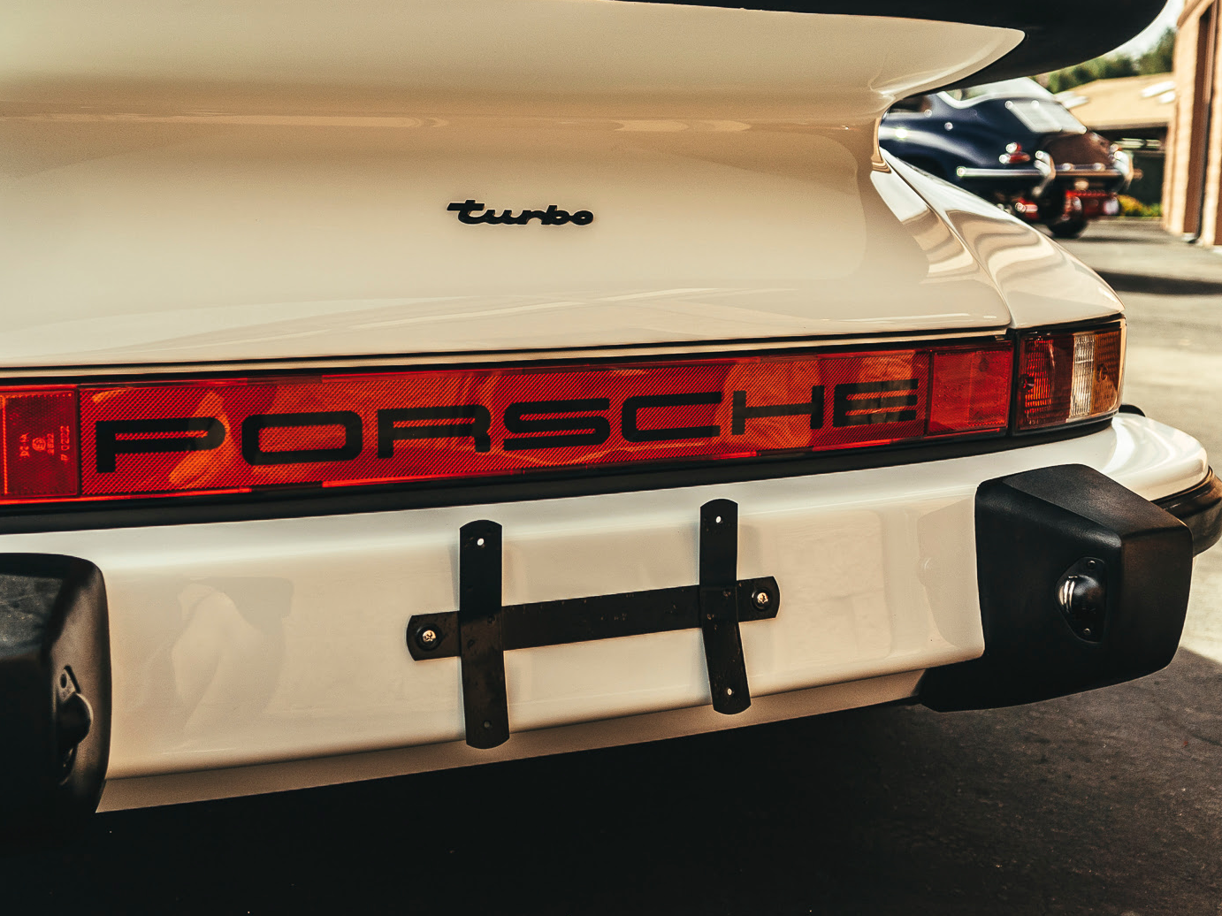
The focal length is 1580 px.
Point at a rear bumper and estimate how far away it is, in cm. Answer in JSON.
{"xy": [266, 627], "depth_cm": 141.3}
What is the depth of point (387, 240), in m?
1.519
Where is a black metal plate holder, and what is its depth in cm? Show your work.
Location: (590, 619)
Opposite edges: (407, 643), (781, 598)
Size in pixels = √((781 - 407)² + (643 - 598)²) = 377 px
Actual size ≈ 35.9 cm
Depth = focal length × actual size / size in pixels = 1580 × 35.9 / 377 = 150.5 cm
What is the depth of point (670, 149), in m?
1.677
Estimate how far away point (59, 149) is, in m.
1.479
